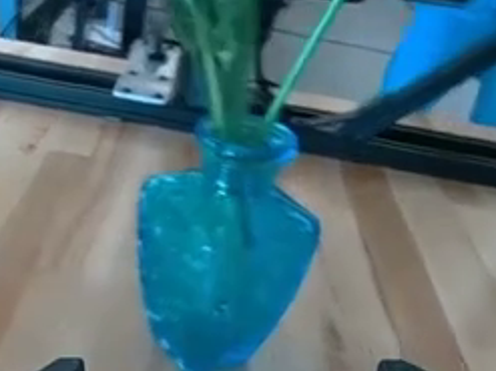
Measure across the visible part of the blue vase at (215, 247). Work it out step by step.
Real size ≈ 8.4 cm
Opposite edges: (139, 247), (316, 247)
Apparent size = 316 - 139 = 177 px
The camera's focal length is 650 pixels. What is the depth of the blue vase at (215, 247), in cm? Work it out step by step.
Distance = focal length · real size / apparent size = 650 · 8.4 / 177 = 30.8 cm
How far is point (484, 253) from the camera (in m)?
0.51
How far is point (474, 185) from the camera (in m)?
0.61
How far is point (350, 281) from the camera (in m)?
0.44
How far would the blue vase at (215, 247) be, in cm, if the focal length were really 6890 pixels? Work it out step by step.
Distance = focal length · real size / apparent size = 6890 · 8.4 / 177 = 327.0 cm
